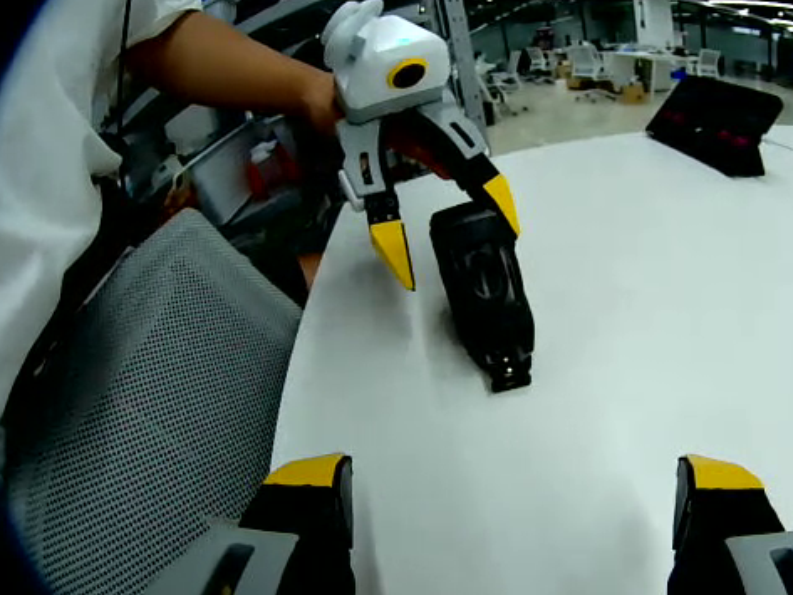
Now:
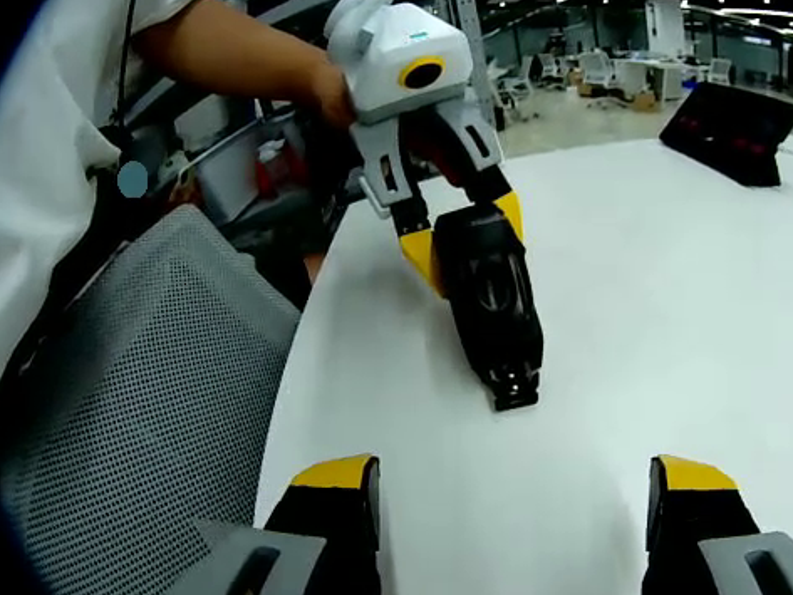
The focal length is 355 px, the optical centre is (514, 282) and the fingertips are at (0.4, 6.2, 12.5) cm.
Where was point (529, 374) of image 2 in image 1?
[522, 357]
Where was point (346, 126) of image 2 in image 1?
[332, 126]
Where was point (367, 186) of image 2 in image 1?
[347, 181]
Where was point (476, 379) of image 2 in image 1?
[473, 364]
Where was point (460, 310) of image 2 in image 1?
[455, 300]
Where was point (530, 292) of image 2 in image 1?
[520, 281]
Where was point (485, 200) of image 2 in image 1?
[480, 196]
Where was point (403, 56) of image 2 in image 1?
[392, 56]
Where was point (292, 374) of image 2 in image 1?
[295, 369]
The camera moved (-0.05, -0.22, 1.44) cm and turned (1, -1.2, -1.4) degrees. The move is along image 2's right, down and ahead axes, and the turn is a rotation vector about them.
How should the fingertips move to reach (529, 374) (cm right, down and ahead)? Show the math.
In image 1: (522, 357)
Lens distortion: small
Corrected for the turn = (522, 357) rotated by (-1, 1.2, 1.4) degrees = (528, 364)
Parallax in y = 364 − 374 = -10 px
Pixels from centre = 364 − 282 = 82 px
Depth = (focal length × move down − pixels from centre × move ahead) ÷ parallax = (355 × (-0.22) − 82 × 1.44) ÷ (-10) = (-78.1 − 118.08) ÷ (-10) = -196.18 ÷ (-10) = 19.6 cm
Right of the camera = (x − centre x) × depth ÷ focal length = (529 − 514) × 19.6 ÷ 355 = 0.8 cm
Down from the camera = (y − centre y) × depth ÷ focal length = (374 − 282) × 19.6 ÷ 355 = 5.1 cm
Offset = (right, down, depth) − fingertips = (0.8, 5.1, 19.6) − (0.4, 6.2, 12.5) = (0.4, -1.1, 7.1) cm
If I closed now, would that point be between the fingertips? no
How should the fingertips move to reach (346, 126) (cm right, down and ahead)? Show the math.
In image 1: (332, 126)
Lens distortion: too large to triangulate
Depth ≈ 21.9 cm
Right of the camera ≈ -12.3 cm
Down from the camera ≈ -11.4 cm
Offset = (right, down, depth) − fingertips = (-12.3, -11.4, 21.9) − (0.4, 6.2, 12.5) = (-12.7, -17.6, 9.4) cm
If I closed now, would that point be between the fingertips? no
